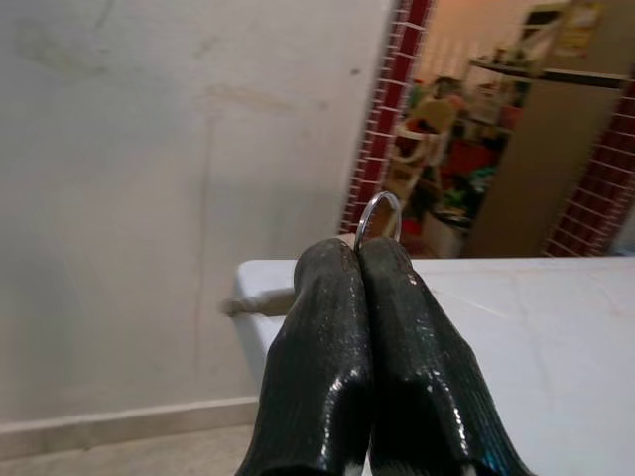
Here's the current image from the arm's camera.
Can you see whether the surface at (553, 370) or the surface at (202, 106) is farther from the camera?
The surface at (202, 106).
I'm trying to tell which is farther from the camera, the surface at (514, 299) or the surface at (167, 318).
The surface at (167, 318).
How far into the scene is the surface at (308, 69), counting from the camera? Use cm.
77.2 cm.
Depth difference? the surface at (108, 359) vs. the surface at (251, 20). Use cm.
16.0 cm.
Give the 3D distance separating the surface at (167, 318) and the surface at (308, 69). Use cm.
59.5 cm.
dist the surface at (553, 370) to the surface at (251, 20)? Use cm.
68.5 cm.
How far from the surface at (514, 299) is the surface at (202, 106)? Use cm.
58.7 cm.
